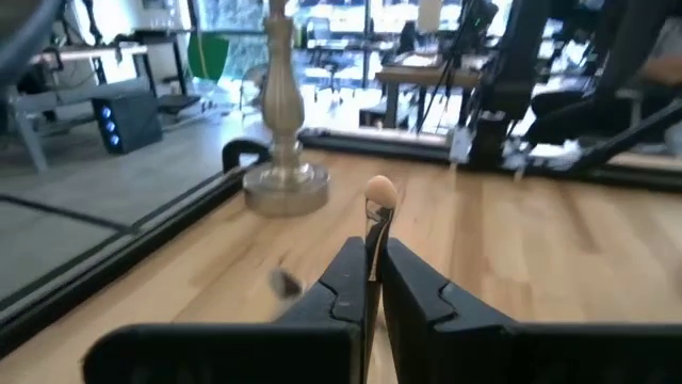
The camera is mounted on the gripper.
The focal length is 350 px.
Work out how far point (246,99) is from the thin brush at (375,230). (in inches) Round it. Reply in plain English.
distance from point (246,99) to the thin brush at (375,230) is roughly 175 in
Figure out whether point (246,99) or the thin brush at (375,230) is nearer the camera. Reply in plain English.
Comparing the thin brush at (375,230) with point (246,99), the nearer to the camera is the thin brush at (375,230).
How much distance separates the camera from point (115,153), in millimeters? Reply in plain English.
From the lens, point (115,153) is about 3052 mm away.
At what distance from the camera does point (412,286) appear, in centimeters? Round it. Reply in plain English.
Along the camera's viewing axis, point (412,286) is 7 cm out.
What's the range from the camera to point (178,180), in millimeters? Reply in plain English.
The distance from the camera to point (178,180) is 2515 mm.
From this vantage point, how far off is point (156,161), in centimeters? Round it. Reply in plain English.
Looking through the camera, point (156,161) is about 286 cm away.
